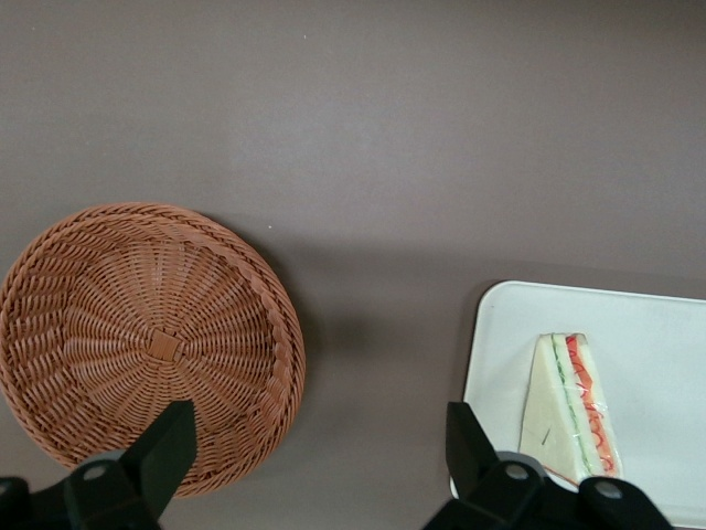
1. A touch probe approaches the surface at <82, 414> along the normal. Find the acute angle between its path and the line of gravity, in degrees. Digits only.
55
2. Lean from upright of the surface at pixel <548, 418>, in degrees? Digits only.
6
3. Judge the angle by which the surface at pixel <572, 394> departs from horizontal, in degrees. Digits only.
47
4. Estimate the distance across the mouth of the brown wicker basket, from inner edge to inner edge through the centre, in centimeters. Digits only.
27
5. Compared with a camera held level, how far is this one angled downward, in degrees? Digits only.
81
